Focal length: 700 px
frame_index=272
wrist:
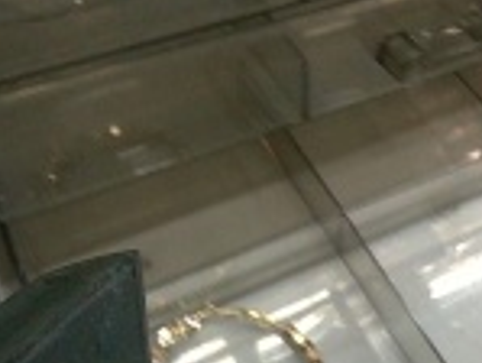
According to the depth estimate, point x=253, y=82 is sixteen centimetres from the camera.
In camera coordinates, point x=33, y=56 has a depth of fourteen centimetres.
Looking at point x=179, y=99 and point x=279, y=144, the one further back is point x=279, y=144.
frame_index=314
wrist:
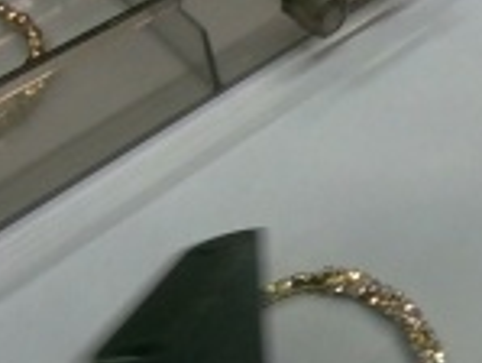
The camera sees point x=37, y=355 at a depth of fourteen centimetres.
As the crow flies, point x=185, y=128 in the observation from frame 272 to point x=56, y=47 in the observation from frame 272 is three centimetres.
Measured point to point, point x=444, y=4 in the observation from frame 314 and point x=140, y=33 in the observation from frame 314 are eight centimetres apart.
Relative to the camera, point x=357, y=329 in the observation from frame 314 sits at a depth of thirteen centimetres.
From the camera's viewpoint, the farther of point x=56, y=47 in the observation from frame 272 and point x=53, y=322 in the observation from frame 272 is point x=56, y=47 in the observation from frame 272.
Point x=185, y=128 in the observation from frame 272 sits sixteen centimetres from the camera.
